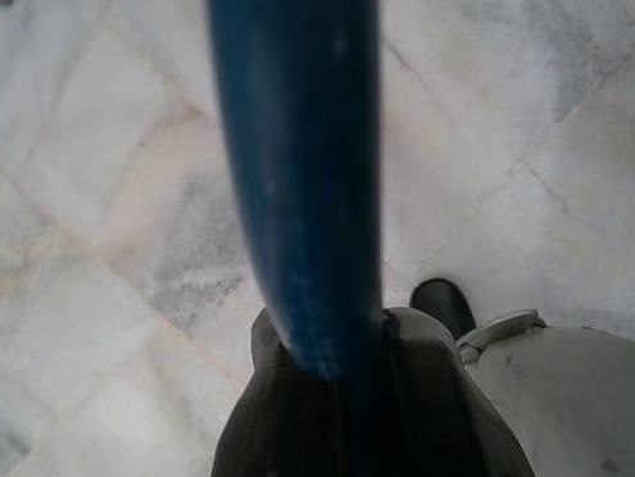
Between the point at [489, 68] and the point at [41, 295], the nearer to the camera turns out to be the point at [489, 68].
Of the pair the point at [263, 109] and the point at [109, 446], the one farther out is the point at [109, 446].
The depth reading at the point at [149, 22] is 71.4 cm.
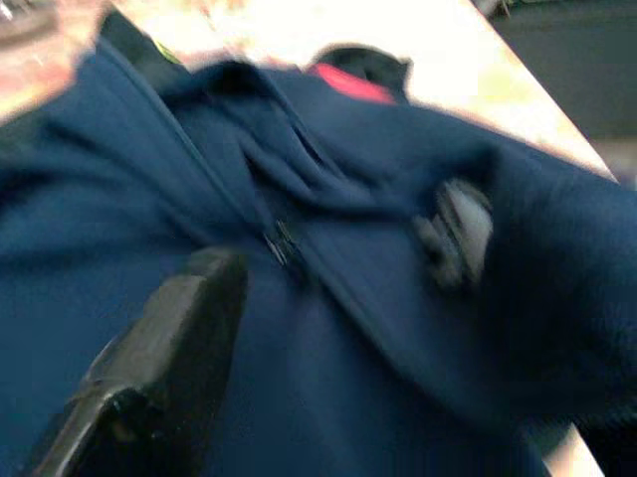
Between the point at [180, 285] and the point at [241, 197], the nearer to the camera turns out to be the point at [180, 285].
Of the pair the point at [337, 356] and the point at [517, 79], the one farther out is the point at [517, 79].
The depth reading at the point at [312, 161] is 12.7 cm.
